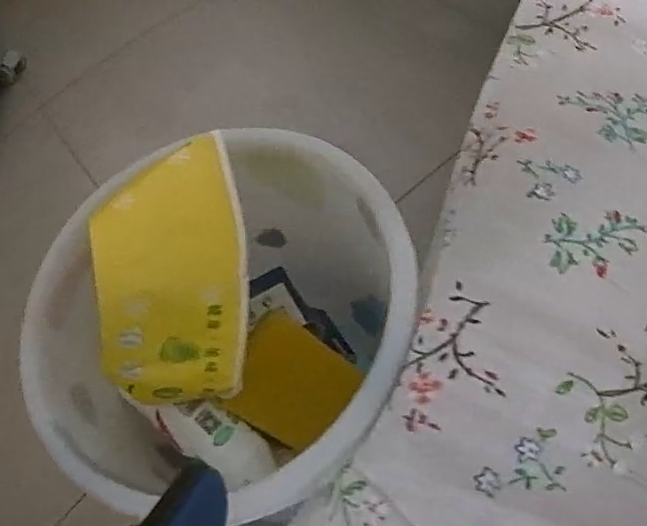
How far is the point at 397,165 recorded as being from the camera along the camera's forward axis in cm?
64.1

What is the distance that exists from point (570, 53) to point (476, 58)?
50.7 cm

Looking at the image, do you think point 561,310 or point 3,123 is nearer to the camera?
point 561,310

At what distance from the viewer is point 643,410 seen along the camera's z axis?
166mm

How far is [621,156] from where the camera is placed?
225mm

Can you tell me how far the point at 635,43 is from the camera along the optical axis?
264mm

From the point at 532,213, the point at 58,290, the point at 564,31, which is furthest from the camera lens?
the point at 564,31

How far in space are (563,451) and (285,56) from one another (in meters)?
0.724

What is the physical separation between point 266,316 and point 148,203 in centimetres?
9.8

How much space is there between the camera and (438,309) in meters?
0.197

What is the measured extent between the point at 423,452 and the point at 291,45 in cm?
73.1

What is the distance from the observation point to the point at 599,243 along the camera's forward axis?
0.669ft

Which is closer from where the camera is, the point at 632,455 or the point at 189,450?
the point at 632,455

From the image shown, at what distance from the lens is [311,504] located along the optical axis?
0.178 meters

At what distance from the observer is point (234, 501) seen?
0.179 m

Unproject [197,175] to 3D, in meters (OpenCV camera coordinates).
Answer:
(-0.059, -0.040, 0.245)

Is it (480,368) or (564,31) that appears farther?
(564,31)

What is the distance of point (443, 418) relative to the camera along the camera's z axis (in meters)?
0.175

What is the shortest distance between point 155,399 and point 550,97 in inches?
9.63

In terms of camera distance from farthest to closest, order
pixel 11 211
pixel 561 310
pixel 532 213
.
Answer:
pixel 11 211, pixel 532 213, pixel 561 310

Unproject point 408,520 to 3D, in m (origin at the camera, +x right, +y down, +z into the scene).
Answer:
(0.025, 0.082, 0.160)

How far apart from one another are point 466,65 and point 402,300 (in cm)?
62.2

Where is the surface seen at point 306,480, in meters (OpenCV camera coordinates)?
(-0.008, 0.073, 0.177)
